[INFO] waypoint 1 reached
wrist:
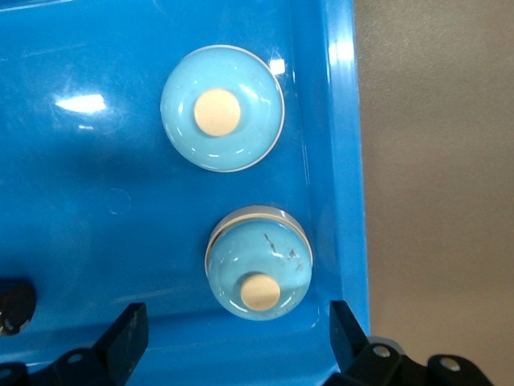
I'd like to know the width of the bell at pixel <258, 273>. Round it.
about 6 cm
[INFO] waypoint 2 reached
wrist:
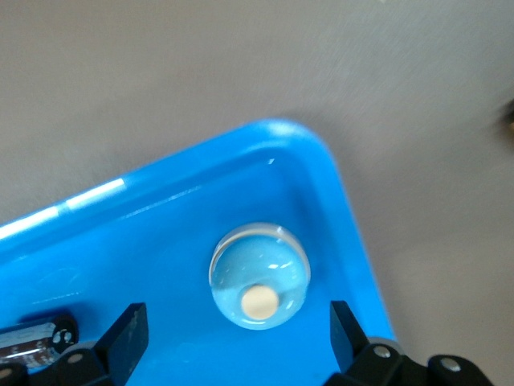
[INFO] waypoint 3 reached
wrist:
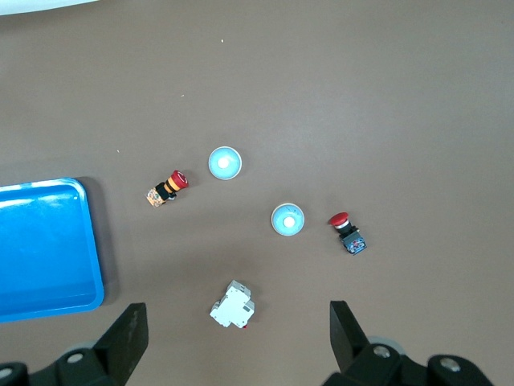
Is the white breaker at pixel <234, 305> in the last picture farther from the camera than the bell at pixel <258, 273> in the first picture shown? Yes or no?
yes
